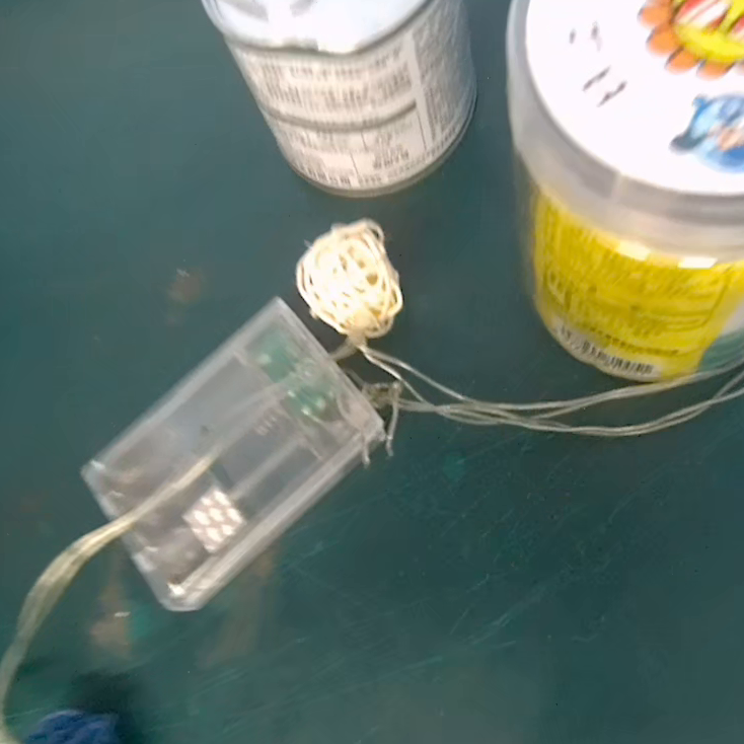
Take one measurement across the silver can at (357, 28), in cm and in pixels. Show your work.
Real span ≈ 6.9 cm
Edge pixels: (225, 41), (464, 18)
Apparent span = √((464 - 225)² + (41 - 18)²) = 240 px
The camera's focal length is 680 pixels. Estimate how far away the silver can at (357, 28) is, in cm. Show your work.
Distance from the camera = focal length × real span / apparent span = 680 × 6.9 / 240 = 19.6 cm
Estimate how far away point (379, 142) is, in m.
0.216
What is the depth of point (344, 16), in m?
0.184
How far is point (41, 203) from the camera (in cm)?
25.7
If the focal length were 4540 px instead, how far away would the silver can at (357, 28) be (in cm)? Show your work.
Distance from the camera = focal length × real span / apparent span = 4540 × 6.9 / 240 = 130.5 cm
